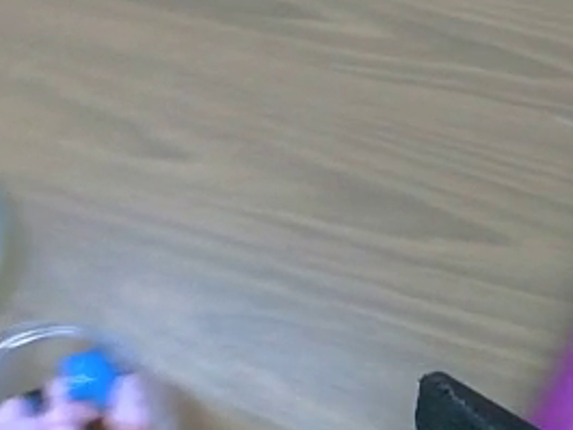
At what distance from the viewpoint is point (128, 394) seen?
30.1 cm

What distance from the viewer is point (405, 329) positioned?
1.057 ft

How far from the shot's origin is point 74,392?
30.2cm

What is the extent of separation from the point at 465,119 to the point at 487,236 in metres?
0.050

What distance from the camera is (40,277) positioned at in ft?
1.191

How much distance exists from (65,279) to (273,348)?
0.323 ft

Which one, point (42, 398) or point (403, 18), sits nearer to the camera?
point (42, 398)

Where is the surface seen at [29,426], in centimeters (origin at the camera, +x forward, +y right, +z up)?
(29.7, -9.4, -7.7)

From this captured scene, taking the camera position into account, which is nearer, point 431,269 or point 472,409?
point 472,409

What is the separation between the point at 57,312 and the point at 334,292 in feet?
0.389

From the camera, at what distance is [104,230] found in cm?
36.6

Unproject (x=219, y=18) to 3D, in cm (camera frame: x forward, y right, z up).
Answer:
(39.6, -3.1, 9.0)

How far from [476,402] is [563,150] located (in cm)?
22.9

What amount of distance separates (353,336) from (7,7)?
247 mm

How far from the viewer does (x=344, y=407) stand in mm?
315

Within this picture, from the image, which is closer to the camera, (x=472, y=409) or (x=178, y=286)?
(x=472, y=409)

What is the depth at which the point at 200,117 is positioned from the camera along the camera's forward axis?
0.377m

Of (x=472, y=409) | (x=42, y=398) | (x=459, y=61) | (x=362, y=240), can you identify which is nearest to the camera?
(x=472, y=409)

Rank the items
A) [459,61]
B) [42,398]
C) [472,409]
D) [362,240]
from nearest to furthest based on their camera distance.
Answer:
1. [472,409]
2. [42,398]
3. [362,240]
4. [459,61]

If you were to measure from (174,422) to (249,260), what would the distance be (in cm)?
7.2

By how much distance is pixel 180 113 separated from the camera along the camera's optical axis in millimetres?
380

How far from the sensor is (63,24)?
41.4 centimetres

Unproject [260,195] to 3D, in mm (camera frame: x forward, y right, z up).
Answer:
(356, -11, 8)
